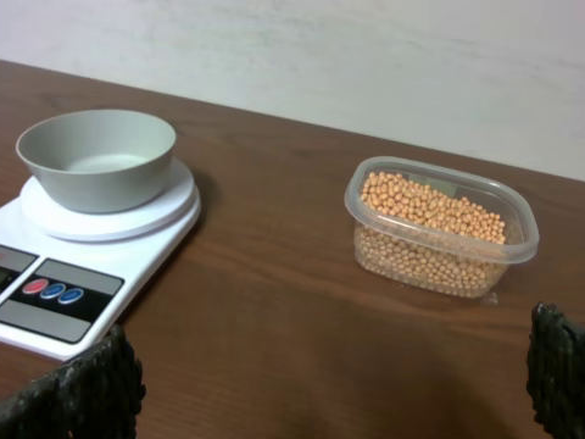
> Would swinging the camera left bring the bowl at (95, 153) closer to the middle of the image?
Yes.
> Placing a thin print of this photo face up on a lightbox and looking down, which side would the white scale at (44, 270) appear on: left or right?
Left.
